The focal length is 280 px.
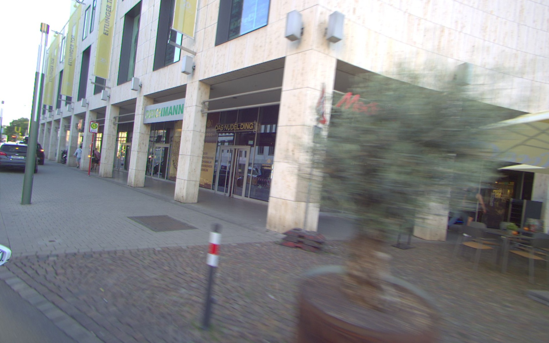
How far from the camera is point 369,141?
74.7 inches

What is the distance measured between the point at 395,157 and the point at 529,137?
15.8 feet

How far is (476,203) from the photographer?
1353 millimetres

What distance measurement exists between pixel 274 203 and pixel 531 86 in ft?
19.1

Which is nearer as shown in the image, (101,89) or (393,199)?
(393,199)

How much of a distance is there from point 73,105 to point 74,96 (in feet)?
2.39

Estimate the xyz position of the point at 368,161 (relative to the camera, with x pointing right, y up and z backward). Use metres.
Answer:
(0.58, 0.11, -1.76)

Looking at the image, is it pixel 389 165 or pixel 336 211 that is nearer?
pixel 389 165

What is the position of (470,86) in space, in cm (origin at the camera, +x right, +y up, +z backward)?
(101, 46, -146)

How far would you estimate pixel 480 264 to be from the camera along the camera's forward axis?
20.5ft

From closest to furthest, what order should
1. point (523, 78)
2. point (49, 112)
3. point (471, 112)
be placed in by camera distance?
point (523, 78)
point (471, 112)
point (49, 112)

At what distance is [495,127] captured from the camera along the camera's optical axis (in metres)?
1.42

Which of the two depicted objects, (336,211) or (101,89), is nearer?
(336,211)

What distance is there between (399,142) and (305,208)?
5100mm

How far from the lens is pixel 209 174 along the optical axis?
15048mm

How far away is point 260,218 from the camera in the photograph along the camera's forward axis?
8682 mm

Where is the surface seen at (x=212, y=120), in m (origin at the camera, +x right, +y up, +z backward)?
(-3.39, 3.04, -15.14)

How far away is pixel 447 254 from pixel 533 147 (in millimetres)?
2846

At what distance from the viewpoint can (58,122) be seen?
30985 mm

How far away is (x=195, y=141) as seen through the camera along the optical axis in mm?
10086

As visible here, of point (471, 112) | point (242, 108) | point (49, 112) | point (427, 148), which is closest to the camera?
point (471, 112)

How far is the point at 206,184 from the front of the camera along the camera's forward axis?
15.1 m

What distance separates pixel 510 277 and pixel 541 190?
19.6 feet
